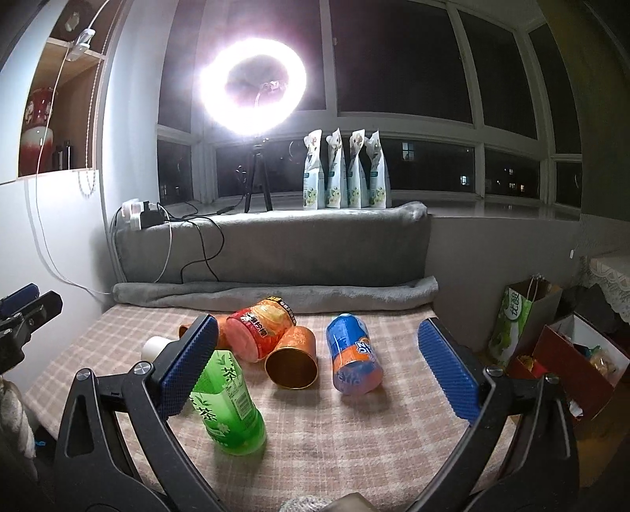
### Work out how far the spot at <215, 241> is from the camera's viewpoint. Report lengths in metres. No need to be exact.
0.52 metres from the camera.

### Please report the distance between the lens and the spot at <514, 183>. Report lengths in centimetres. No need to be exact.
I'd estimate 116 centimetres.

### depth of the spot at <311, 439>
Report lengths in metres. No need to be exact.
The spot at <311, 439> sits about 0.21 metres away.

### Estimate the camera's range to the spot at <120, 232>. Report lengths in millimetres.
Around 522 millimetres.

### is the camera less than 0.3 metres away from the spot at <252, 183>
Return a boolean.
false

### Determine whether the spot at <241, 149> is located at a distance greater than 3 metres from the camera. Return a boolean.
false

